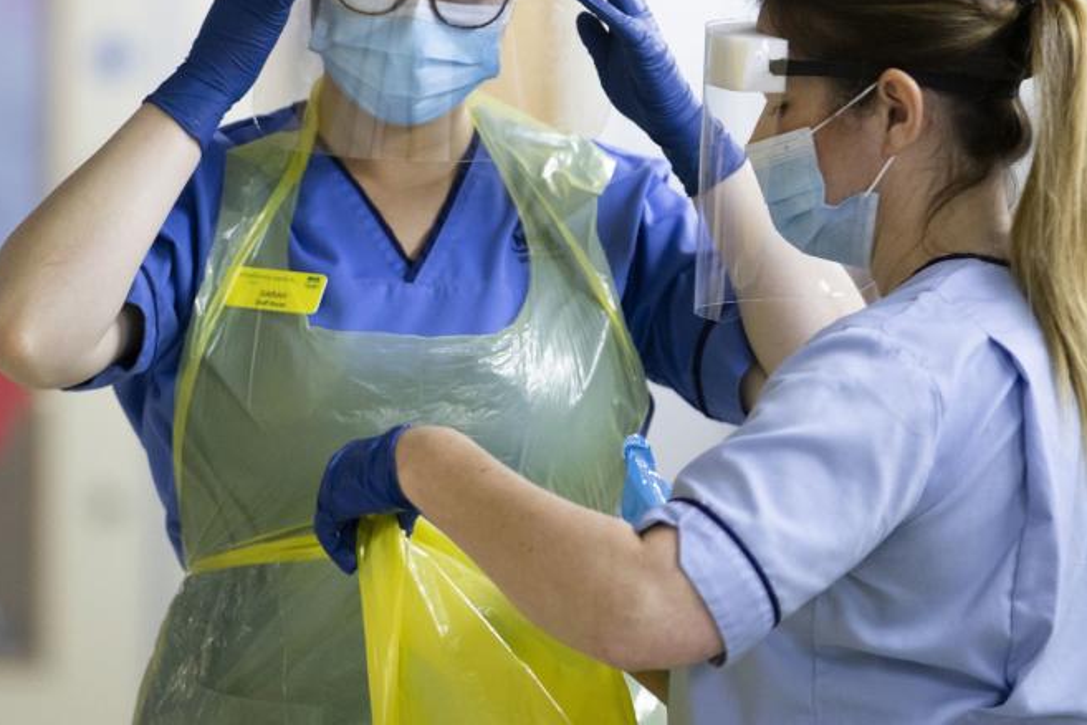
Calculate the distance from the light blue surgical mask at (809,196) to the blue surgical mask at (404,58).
35 cm
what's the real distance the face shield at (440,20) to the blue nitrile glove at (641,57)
16 cm
